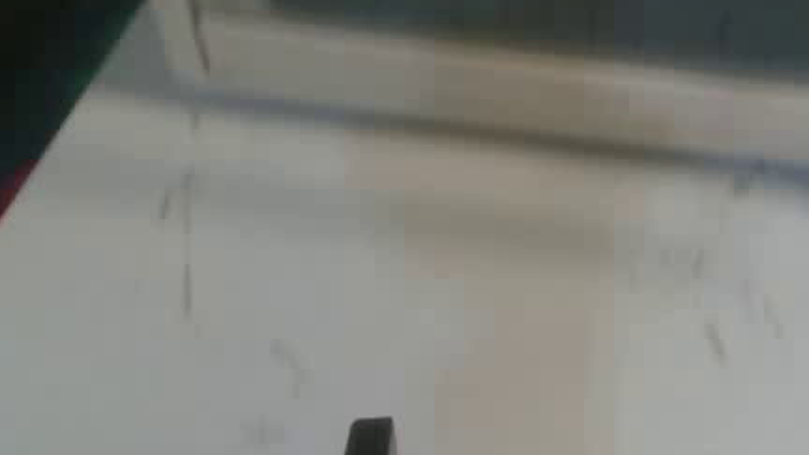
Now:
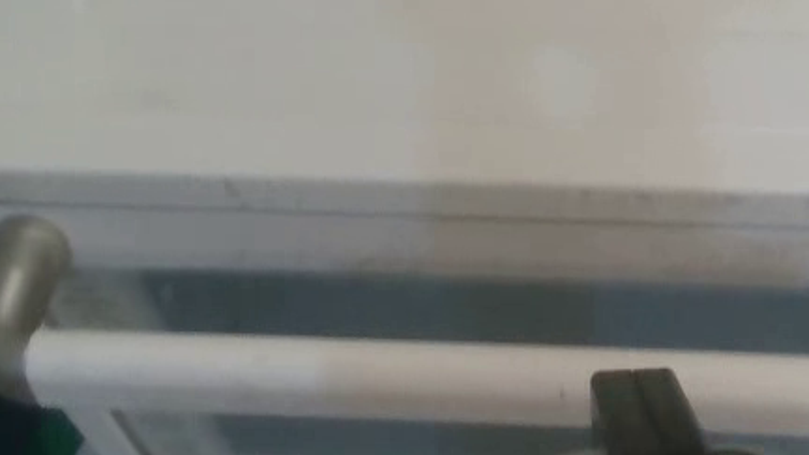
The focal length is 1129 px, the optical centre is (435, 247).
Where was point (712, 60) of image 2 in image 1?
out of view
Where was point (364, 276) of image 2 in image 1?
out of view
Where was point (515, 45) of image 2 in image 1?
out of view
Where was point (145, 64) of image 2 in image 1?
out of view
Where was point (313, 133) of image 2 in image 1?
out of view
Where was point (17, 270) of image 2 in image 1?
out of view
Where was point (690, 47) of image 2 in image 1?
out of view
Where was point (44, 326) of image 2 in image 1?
out of view
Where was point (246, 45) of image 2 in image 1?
out of view
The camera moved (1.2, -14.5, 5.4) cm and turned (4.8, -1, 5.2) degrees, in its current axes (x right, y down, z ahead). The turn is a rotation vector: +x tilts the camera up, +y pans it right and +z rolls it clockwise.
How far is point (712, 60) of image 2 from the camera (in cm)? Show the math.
In image 1: out of view, so can't triangulate
Depth ≈ 32.2 cm
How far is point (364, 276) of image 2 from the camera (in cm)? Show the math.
In image 1: out of view, so can't triangulate
Depth ≈ 34.1 cm
